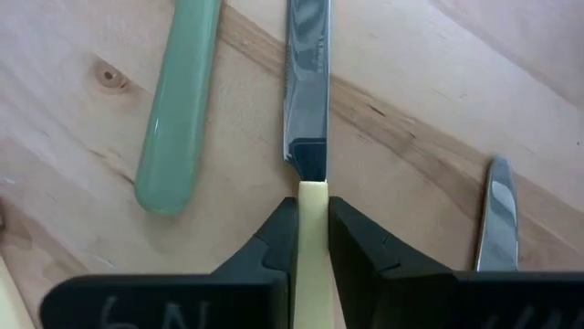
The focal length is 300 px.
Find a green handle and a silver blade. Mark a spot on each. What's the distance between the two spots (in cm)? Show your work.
Green handle: pixel (171, 149), depth ≈ 10.2 cm
Silver blade: pixel (313, 131), depth ≈ 10.5 cm
Gap in the image plane ≈ 4.9 cm
Depth gap = 10.5 - 10.2 = 0.3 cm
Straight-line distance = √(gap in the image plane² + depth gap²) = √(4.9² + 0.3²) = 4.9 cm
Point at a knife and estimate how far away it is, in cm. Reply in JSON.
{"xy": [319, 309], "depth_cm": 10.6}
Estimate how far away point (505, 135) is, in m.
0.11
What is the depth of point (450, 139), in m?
0.11
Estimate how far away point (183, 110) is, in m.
0.10
